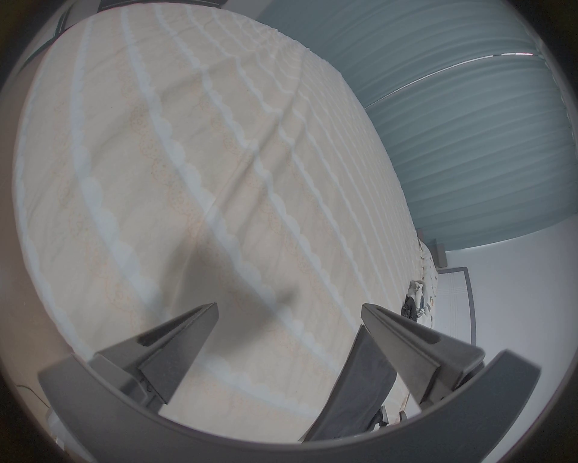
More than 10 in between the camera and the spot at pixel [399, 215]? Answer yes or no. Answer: yes
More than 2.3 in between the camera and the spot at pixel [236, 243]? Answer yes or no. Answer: yes
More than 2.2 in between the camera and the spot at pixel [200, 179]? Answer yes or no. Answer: yes
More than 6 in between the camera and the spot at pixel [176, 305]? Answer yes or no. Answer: no
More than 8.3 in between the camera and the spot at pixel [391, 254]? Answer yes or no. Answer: yes
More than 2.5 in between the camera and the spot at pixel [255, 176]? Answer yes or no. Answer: yes
